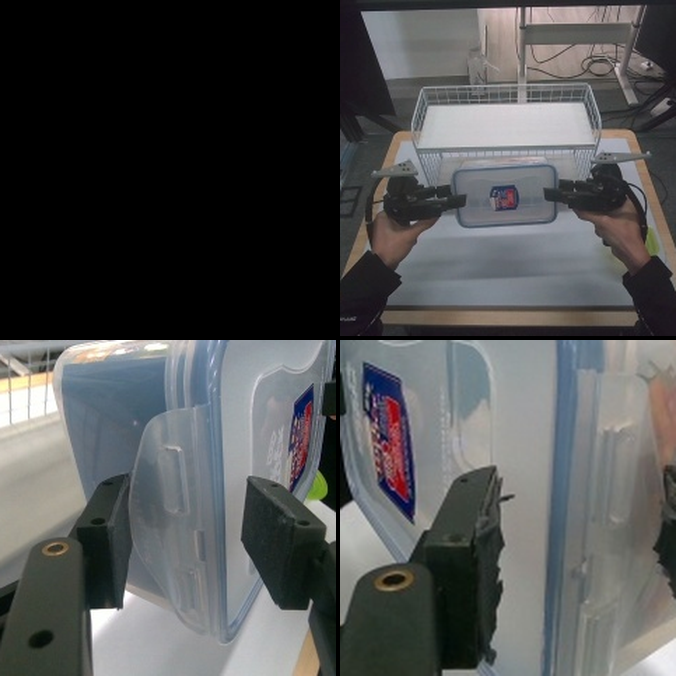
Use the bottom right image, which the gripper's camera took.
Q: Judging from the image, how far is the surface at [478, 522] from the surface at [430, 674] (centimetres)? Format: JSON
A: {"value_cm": 3.2}
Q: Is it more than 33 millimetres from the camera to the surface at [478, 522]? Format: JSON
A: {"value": true}
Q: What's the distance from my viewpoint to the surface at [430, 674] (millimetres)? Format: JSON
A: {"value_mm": 53}
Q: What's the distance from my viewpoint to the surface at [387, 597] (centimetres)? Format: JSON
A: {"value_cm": 6.7}
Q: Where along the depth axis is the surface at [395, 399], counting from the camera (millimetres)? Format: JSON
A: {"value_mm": 200}
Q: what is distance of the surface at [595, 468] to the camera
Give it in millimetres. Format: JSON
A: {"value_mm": 90}
